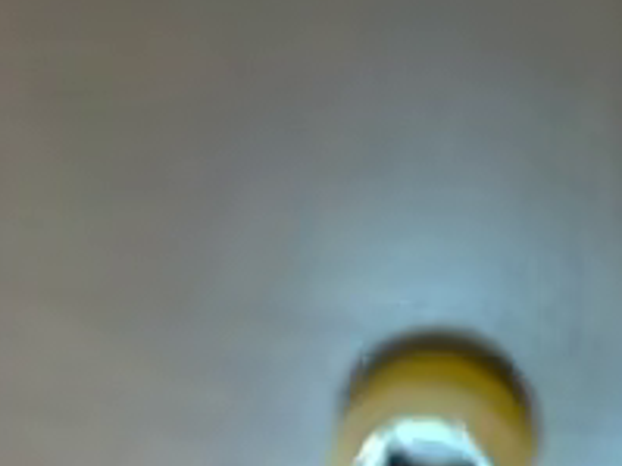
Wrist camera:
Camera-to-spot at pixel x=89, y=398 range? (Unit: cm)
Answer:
~29.6cm
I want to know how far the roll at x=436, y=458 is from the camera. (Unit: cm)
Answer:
~27.0cm
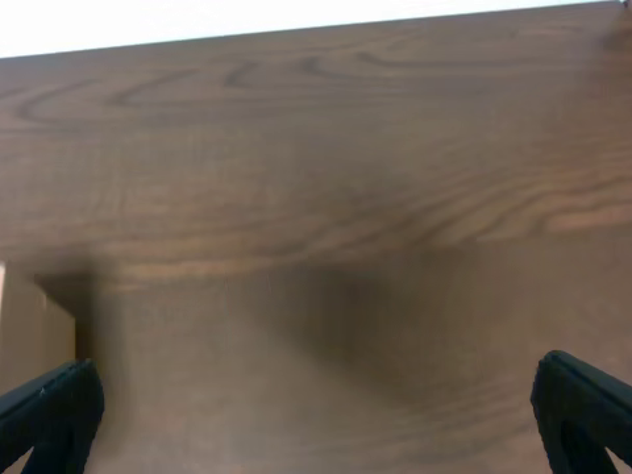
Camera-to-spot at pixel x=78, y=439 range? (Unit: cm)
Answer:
~8.6cm
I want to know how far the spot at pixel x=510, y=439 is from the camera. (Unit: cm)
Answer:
~30.9cm
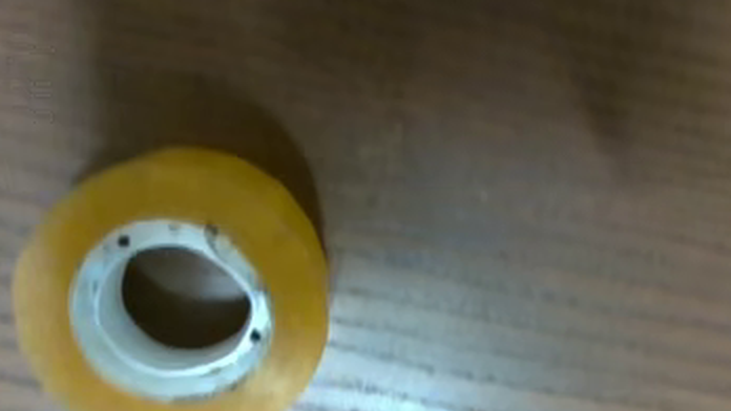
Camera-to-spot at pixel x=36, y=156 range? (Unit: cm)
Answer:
~13.5cm
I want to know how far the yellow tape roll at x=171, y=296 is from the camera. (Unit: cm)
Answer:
~14.2cm
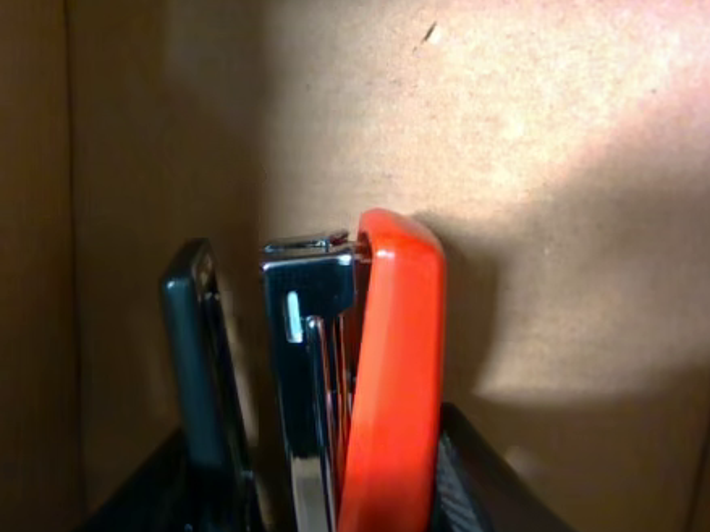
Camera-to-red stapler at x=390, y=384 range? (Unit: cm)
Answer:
~7.7cm
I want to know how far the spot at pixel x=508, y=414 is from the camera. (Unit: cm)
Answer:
~11.1cm
